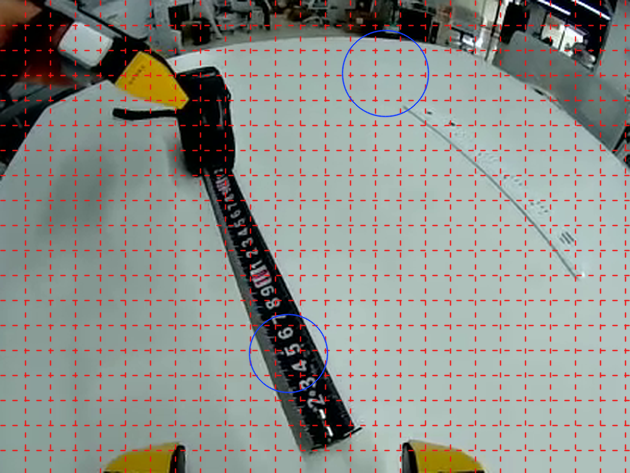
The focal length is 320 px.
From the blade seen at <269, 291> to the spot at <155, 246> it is 3.9 in.
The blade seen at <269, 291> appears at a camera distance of 7.0 in.
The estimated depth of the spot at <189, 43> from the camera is 133.2 in.
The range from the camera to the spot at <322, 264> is 8.3 in.
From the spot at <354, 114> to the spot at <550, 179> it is 10.5 in.
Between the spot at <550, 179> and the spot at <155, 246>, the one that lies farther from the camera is the spot at <550, 179>.
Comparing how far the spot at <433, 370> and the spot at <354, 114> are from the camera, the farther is the spot at <354, 114>.
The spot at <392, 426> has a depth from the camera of 5.6 in.
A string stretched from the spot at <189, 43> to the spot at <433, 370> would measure 176.1 in.
